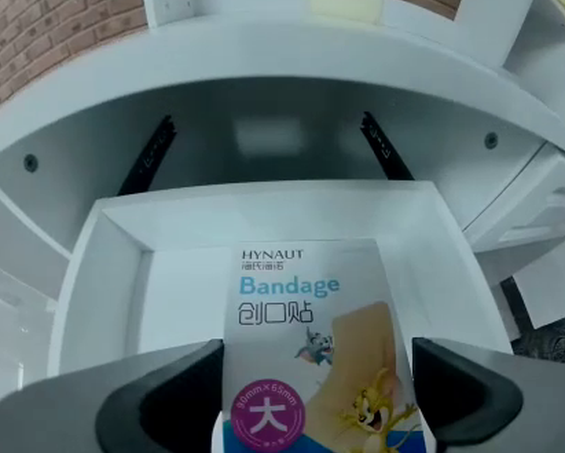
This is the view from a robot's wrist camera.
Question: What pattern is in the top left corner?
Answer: There is a brown brick pattern with pale lines between the bricks.

Question: Of the bandage box seen at (319, 360) and the spot at pixel (178, 75), which sits deeper in the scene? Answer in JSON.
Answer: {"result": "bandage box seen at (319, 360)"}

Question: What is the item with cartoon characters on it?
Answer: It is a box of HYNAUT bandages.

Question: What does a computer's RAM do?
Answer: RAM temporarily holds the data and programs a computer is currently using.

Question: Please report the distance between the lens and the spot at pixel (305, 72). Report lengths in centimeters. Answer in JSON.
Answer: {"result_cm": 5.5}

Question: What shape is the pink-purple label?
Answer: Round, like a circle.

